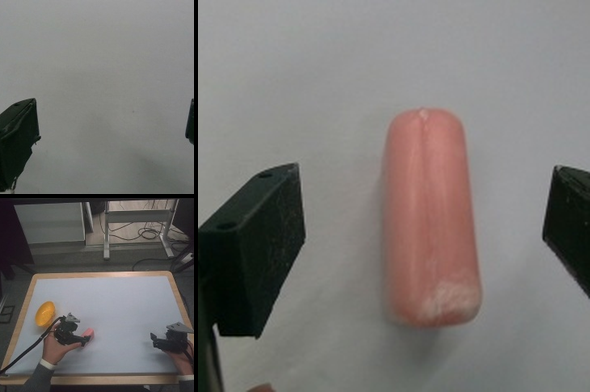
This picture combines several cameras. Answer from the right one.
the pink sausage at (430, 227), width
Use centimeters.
about 3.1 cm

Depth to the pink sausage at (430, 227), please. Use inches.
about 4.5 in

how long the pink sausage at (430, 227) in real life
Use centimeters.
about 7.5 cm

